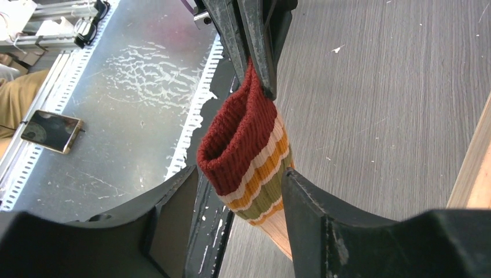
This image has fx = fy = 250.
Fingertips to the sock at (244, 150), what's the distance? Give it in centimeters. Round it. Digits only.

2

